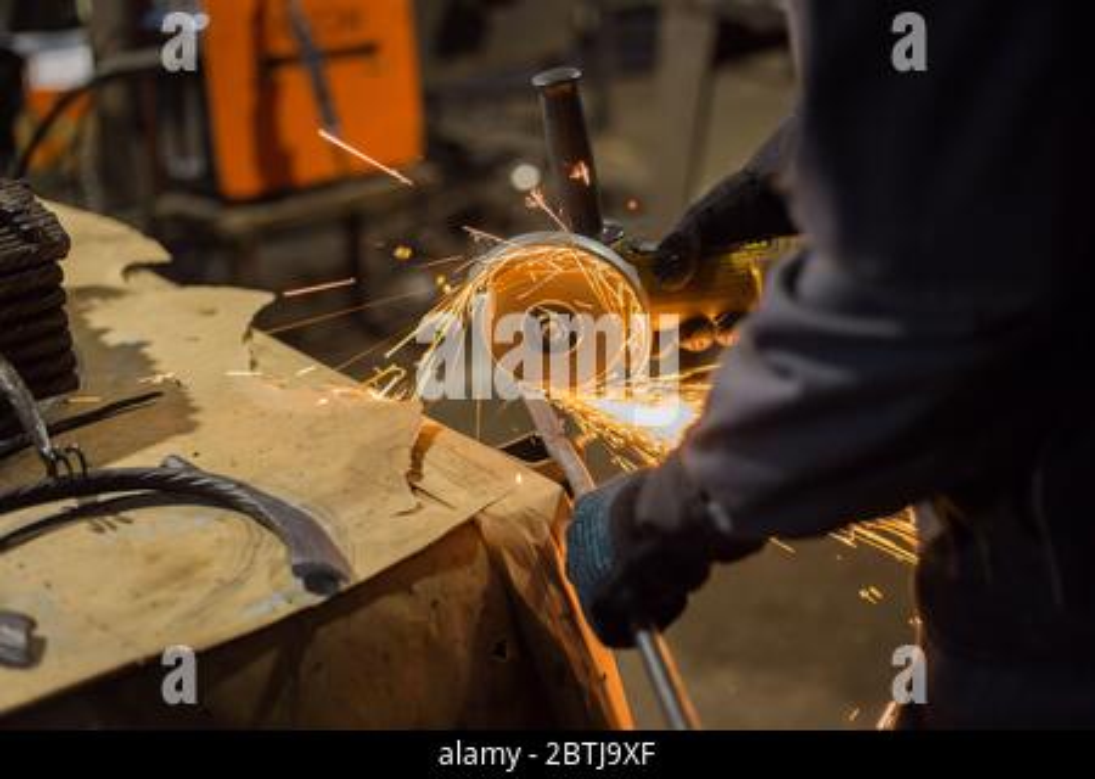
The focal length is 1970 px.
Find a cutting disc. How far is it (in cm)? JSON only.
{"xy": [563, 312], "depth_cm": 138.2}
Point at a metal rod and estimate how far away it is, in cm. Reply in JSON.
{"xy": [641, 636], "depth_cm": 124.9}
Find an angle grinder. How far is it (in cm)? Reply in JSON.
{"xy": [609, 261], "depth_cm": 137.8}
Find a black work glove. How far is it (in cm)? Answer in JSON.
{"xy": [643, 551], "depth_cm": 121.9}
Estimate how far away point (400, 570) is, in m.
1.296
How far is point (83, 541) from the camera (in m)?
1.325
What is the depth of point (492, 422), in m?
1.590
